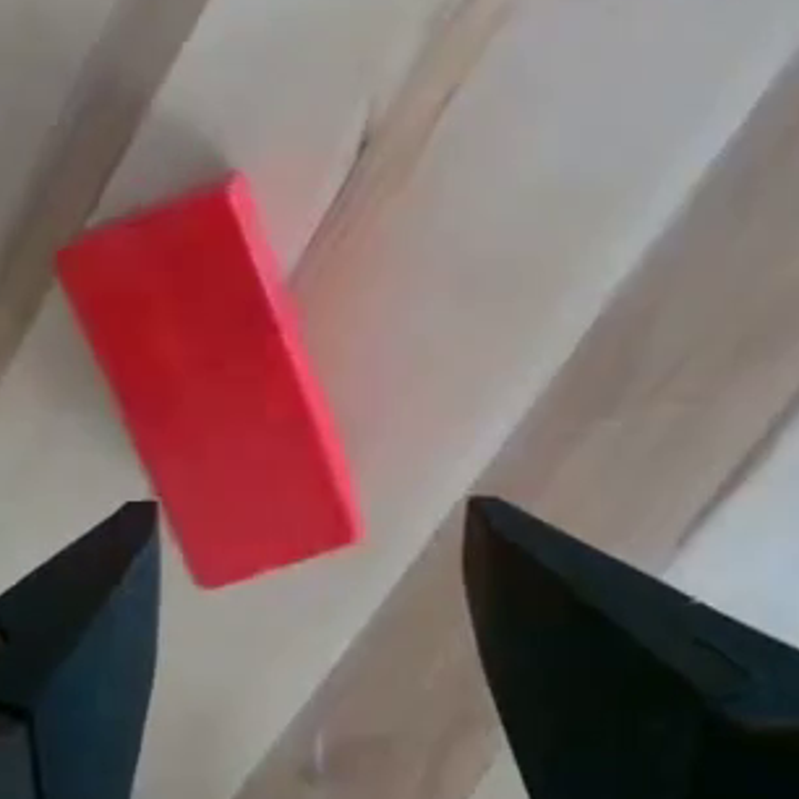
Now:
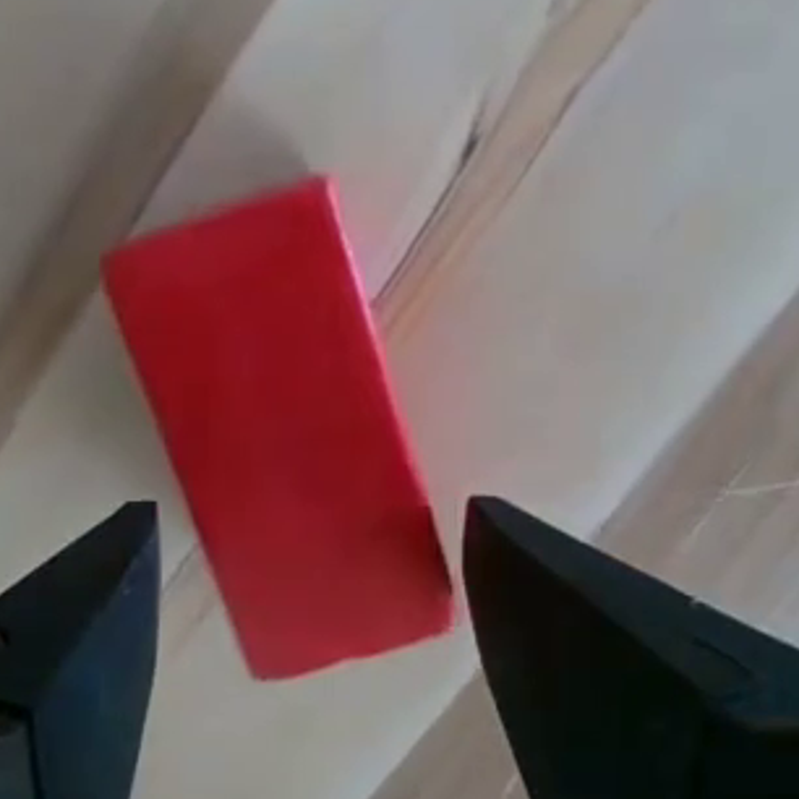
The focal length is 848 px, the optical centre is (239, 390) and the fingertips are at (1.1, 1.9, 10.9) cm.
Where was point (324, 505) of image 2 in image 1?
[250, 447]
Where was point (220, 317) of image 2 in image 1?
[157, 298]
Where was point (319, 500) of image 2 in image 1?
[246, 442]
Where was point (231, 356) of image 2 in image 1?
[167, 329]
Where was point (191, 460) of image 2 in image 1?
[141, 417]
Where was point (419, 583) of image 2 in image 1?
[329, 504]
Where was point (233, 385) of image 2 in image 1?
[170, 352]
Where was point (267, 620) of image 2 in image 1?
[209, 540]
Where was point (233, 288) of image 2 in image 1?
[166, 275]
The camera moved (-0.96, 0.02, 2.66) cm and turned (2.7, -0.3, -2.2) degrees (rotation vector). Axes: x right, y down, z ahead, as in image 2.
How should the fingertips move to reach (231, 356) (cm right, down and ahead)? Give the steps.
Same point in image 1: (167, 329)
Lens distortion: small
Without the rotation = (167, 329) rotated by (-2.7, 0.3, 2.2) degrees = (173, 366)
Parallax in x = 173 - 231 = -58 px
Pixels from centre = 173 - 239 = -66 px
Depth = (focal length * move right - pixels from centre * move ahead) / parallax = (848 * (-0.96) - (-66) * 2.66) / (-58) = (-814.08 - (-175.56)) / (-58) = -638.52 / (-58) = 11.0 cm
Right of the camera = (x - centre x) * depth / focal length = (231 - 239) * 11.0 / 848 = -0.1 cm
Down from the camera = (y - centre y) * depth / focal length = (356 - 390) * 11.0 / 848 = -0.4 cm
From the fingertips = (right, down, depth) - fingertips = (-0.1, -0.4, 11.0) - (1.1, 1.9, 10.9) = (-1.2, -2.3, 0.1) cm
Between the fingers? no
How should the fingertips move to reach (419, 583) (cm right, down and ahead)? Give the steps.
Same point in image 1: (329, 504)
Lens distortion: small
Without the rotation = (329, 504) rotated by (-2.7, 0.3, 2.2) degrees = (329, 549)
Parallax in x = 329 - 419 = -90 px
Pixels from centre = 329 - 239 = 90 px
Depth = (focal length * move right - pixels from centre * move ahead) / parallax = (848 * (-0.96) - 90 * 2.66) / (-90) = (-814.08 - 239.4) / (-90) = -1053.48 / (-90) = 11.7 cm
Right of the camera = (x - centre x) * depth / focal length = (419 - 239) * 11.7 / 848 = 2.5 cm
Down from the camera = (y - centre y) * depth / focal length = (583 - 390) * 11.7 / 848 = 2.7 cm
From the fingertips = (right, down, depth) - fingertips = (2.5, 2.7, 11.7) - (1.1, 1.9, 10.9) = (1.4, 0.8, 0.8) cm
Between the fingers? maybe
